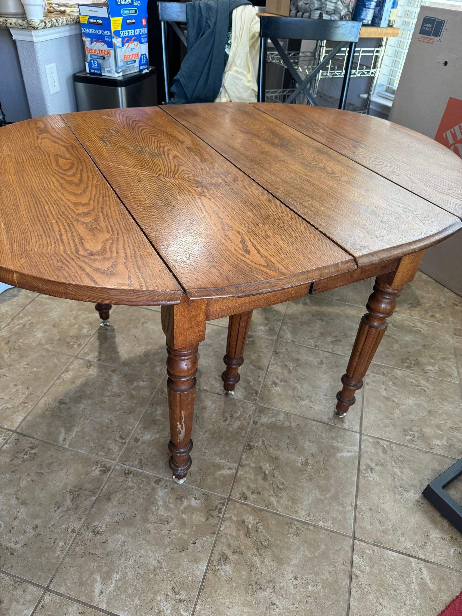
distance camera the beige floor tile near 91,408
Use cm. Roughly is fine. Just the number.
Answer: 201
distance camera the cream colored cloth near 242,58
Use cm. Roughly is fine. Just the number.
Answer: 293
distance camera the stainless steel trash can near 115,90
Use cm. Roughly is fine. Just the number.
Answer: 284
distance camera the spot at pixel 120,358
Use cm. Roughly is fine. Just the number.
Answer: 221
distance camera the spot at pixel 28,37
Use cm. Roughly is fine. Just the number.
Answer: 255
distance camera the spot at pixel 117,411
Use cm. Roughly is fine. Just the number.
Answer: 201
